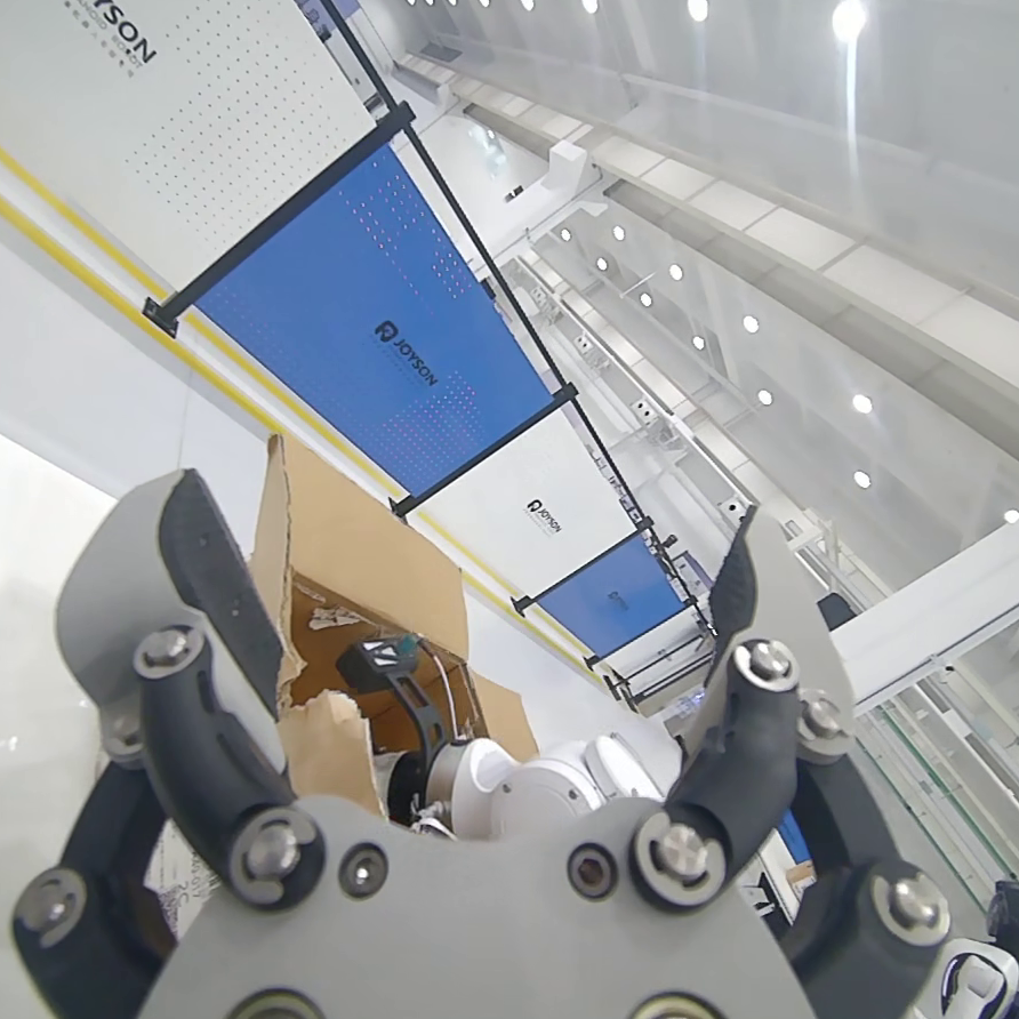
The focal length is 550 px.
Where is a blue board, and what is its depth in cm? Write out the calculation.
Pixel: (362, 309)
Opposite edges: (301, 397), (471, 271)
Size in pixels = √((471 − 301)² + (397 − 271)²) = 212 px
Physical size ≈ 91.3 cm
Distance from the camera = focal length × physical size / size in pixels = 550 × 91.3 / 212 = 236.9 cm
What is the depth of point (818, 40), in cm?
679.6
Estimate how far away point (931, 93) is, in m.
6.202
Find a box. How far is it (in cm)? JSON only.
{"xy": [337, 572], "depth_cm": 48.1}
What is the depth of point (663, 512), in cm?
885.0
